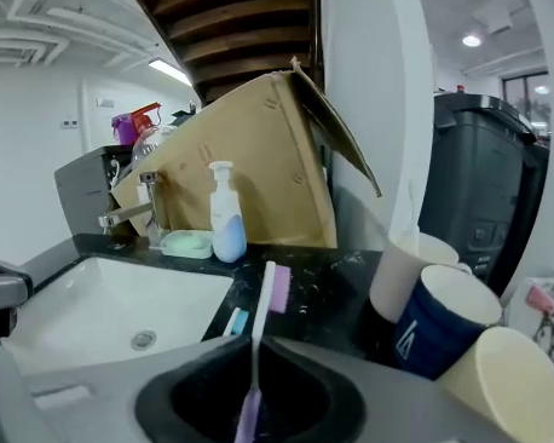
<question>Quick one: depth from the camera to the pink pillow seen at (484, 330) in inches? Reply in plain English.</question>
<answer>I can't find the pink pillow in this picture.</answer>
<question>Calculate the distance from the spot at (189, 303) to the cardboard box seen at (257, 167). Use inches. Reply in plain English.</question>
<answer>The distance from the spot at (189, 303) to the cardboard box seen at (257, 167) is 11.1 inches.</answer>
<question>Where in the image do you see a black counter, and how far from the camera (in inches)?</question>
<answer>(346, 281), 10.4 inches</answer>
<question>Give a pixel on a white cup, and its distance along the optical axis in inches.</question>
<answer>(411, 271), 6.1 inches</answer>
